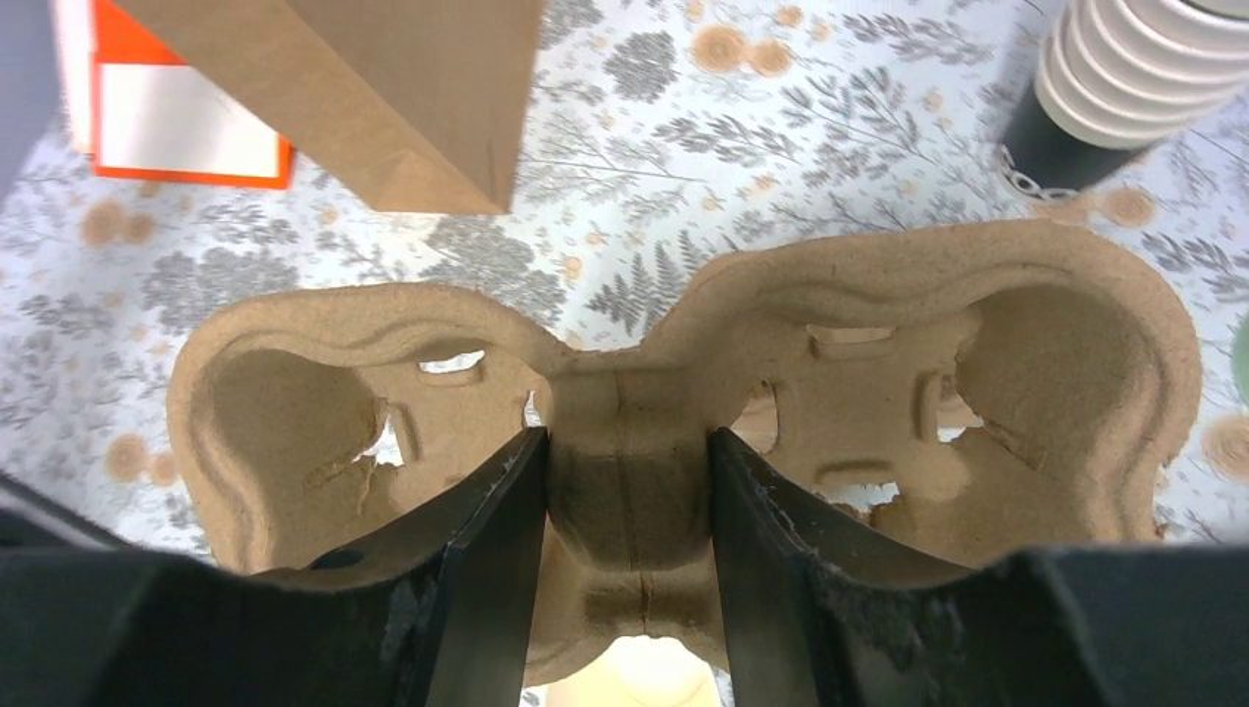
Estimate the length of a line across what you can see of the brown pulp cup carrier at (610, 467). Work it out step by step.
Real size ≈ 21.1 cm
Opposite edges: (198, 509), (1195, 409)
Size in pixels = √((1195 − 198)² + (509 − 409)²) = 1002 px
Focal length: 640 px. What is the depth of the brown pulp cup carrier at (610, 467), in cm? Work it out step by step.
Distance from the camera = focal length × real size / size in pixels = 640 × 21.1 / 1002 = 13.5 cm
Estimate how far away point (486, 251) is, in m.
0.49
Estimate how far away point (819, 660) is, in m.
0.06
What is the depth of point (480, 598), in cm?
8.0
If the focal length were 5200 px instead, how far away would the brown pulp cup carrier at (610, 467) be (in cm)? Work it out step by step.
Distance from the camera = focal length × real size / size in pixels = 5200 × 21.1 / 1002 = 109.5 cm
